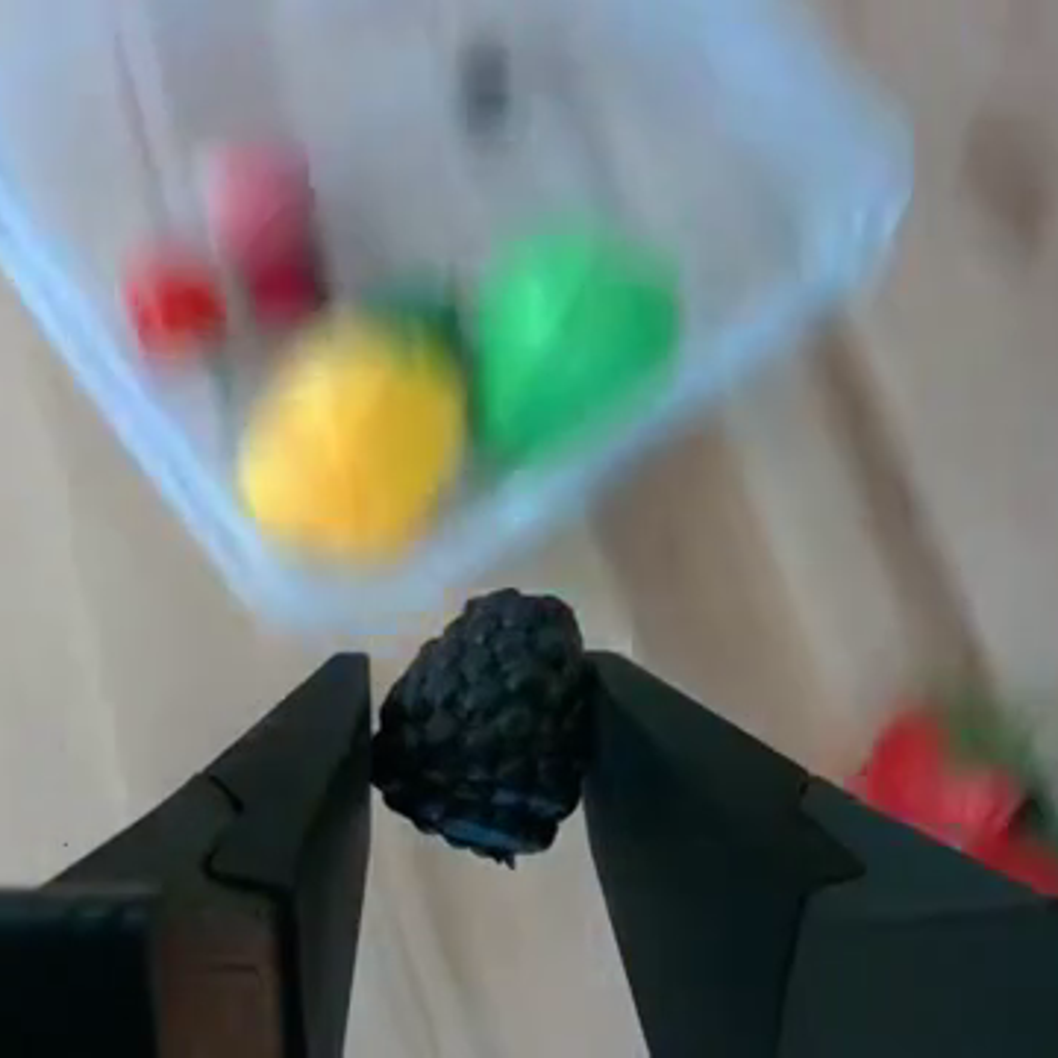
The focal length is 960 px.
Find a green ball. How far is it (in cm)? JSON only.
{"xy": [577, 304], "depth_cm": 22.9}
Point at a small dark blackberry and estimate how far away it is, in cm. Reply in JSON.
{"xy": [486, 718], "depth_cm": 9.6}
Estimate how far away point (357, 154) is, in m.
0.29
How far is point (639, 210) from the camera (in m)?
0.28
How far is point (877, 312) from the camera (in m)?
0.27
